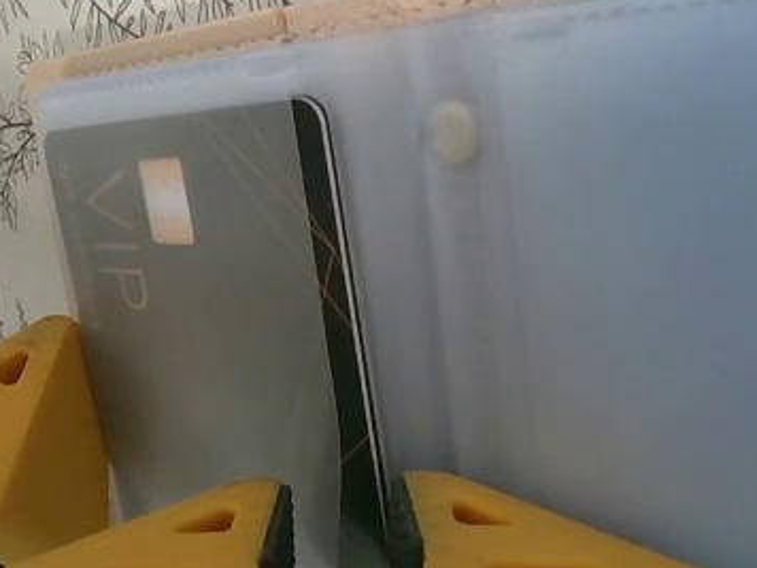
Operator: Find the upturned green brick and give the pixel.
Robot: not in this picture
Operator: Compute the lateral displacement of the dark grey VIP card at 198,320 from the center of the fingertips. Report lengths in cm.
Robot: 1.9 centimeters left
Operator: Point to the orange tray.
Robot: no orange tray visible
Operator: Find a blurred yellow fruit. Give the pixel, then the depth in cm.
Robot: no blurred yellow fruit visible
